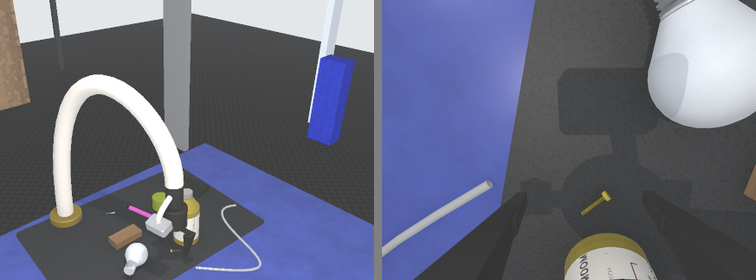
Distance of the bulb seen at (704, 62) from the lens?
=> around 0.080 metres
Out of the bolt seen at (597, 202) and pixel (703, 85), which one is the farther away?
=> the bolt seen at (597, 202)
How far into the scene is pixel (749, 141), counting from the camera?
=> around 0.139 metres
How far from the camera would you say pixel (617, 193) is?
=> around 0.149 metres
